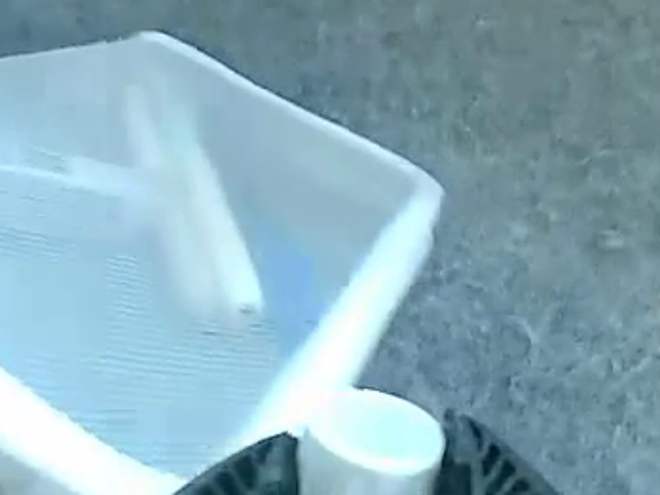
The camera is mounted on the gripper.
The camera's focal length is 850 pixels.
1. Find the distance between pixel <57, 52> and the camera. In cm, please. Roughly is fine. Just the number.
35
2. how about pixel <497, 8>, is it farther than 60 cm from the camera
No
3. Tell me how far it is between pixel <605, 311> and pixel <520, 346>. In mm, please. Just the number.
32
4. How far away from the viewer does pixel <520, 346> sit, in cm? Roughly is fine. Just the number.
29
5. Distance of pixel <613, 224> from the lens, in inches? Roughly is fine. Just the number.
12
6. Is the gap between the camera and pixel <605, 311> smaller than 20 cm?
No
